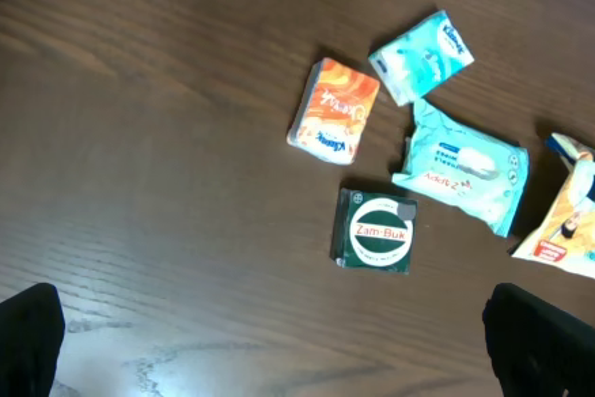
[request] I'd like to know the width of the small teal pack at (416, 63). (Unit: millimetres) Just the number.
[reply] 51
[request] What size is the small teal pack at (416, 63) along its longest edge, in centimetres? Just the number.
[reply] 7.5
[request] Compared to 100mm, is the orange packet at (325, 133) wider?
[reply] No.
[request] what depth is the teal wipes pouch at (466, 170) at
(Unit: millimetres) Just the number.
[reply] 370
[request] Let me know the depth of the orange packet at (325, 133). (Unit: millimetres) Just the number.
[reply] 350
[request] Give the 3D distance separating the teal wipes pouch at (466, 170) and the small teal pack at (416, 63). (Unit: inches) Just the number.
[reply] 3.9
